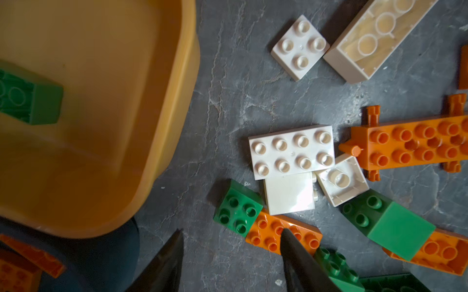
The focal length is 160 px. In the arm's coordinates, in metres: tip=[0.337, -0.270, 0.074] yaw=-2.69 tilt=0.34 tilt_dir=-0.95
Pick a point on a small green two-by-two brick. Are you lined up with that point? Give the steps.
Small green two-by-two brick: at (238, 208)
Going straight down, the gripper lands at: (235, 204)
Error right in the picture ~ 0.002 m
Error up in the picture ~ -0.004 m
Picture right, in the arm's axes = (cos(yaw), sin(yaw)) = (cos(-2.69), sin(-2.69)) = (-0.900, -0.436)
Picture up, in the arm's axes = (-sin(yaw), cos(yaw)) = (0.436, -0.900)
Move = error right * picture right + error up * picture up = 0.002 * (-0.900, -0.436) + (-0.004) * (0.436, -0.900) = (-0.004, 0.003) m
Target = tip + move = (0.337, -0.270) + (-0.004, 0.003) = (0.333, -0.267) m
Length of the move = sqrt((-0.004)**2 + 0.003**2) = 0.005 m
Lined up (within 0.02 m)? 0.005 < 0.02, so yes
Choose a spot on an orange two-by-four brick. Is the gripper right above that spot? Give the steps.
Orange two-by-four brick: at (266, 236)
Going straight down, the gripper lands at: (235, 204)
Error right in the picture ~ 0.027 m
Error up in the picture ~ -0.035 m
Picture right, in the arm's axes = (cos(yaw), sin(yaw)) = (cos(-2.69), sin(-2.69)) = (-0.900, -0.436)
Picture up, in the arm's axes = (-sin(yaw), cos(yaw)) = (0.436, -0.900)
Move = error right * picture right + error up * picture up = 0.027 * (-0.900, -0.436) + (-0.035) * (0.436, -0.900) = (-0.040, 0.020) m
Target = tip + move = (0.337, -0.270) + (-0.040, 0.020) = (0.297, -0.250) m
Length of the move = sqrt((-0.040)**2 + 0.020**2) = 0.045 m
Lined up (within 0.02 m)? 0.045 >= 0.02, so no
